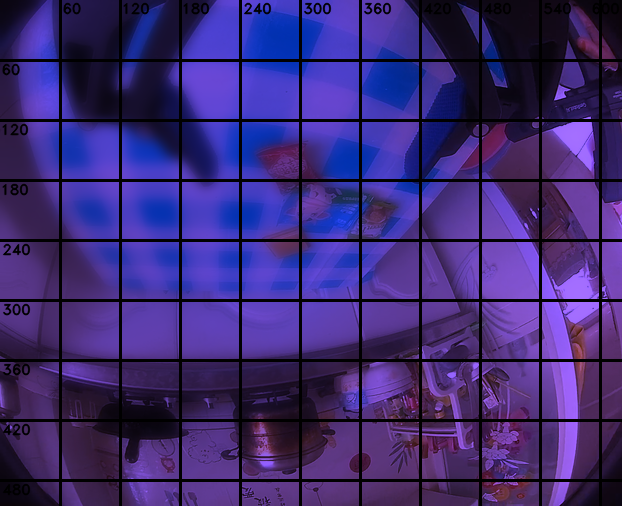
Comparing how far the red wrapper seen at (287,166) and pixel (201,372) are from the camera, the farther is pixel (201,372).
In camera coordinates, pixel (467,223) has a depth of 725 millimeters.
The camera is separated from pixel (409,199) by 343 millimeters.
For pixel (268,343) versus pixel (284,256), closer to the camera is pixel (284,256).
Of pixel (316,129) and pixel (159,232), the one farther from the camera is pixel (159,232).
